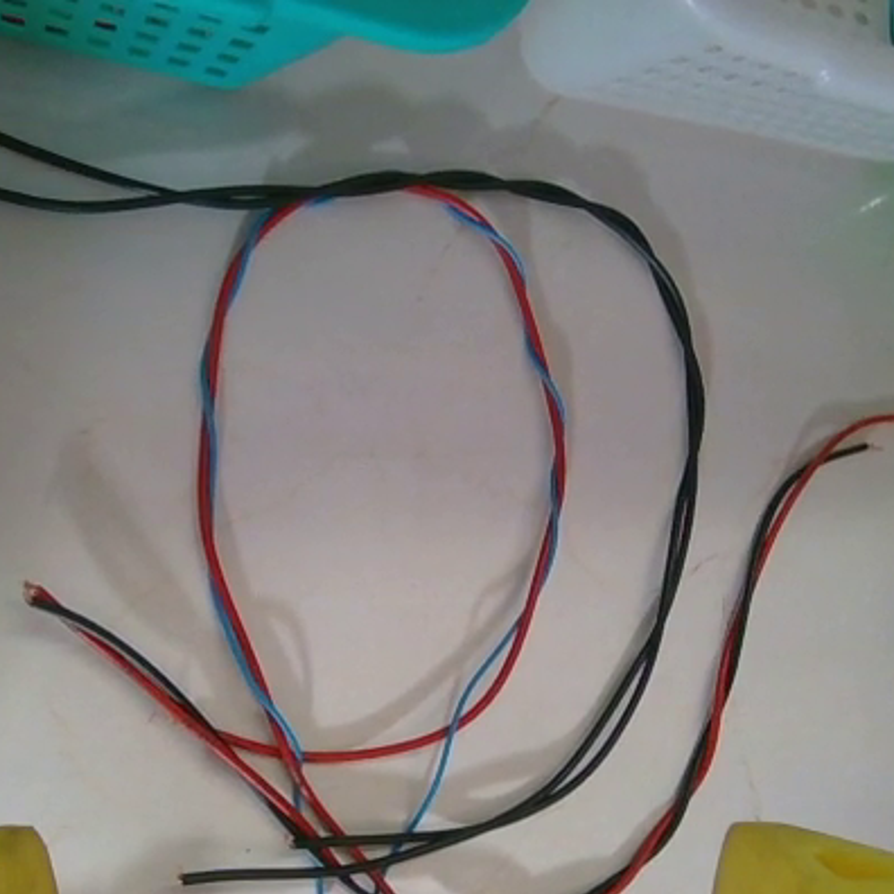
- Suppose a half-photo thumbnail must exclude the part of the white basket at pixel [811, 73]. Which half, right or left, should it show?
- Left.
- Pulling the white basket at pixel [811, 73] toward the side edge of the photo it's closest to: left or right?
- Right.
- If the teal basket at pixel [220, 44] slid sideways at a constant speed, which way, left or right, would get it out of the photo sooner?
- Left.
